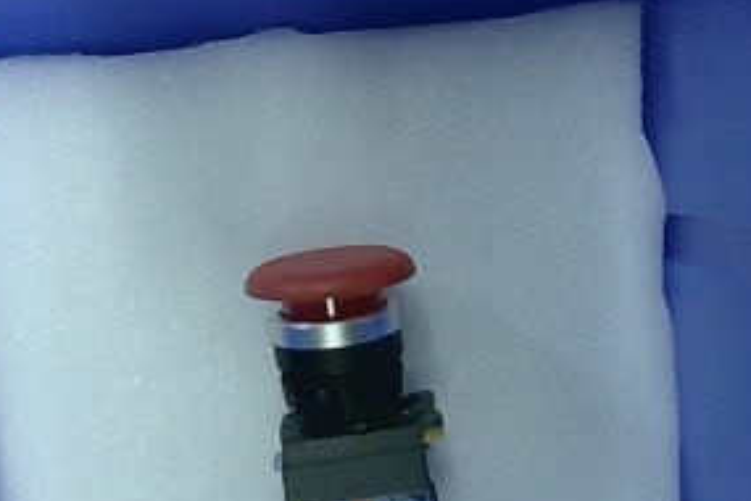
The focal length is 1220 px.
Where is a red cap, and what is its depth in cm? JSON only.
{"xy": [325, 286], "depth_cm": 26.1}
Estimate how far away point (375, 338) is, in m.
0.267
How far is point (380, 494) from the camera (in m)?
0.272
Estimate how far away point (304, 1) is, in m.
0.280
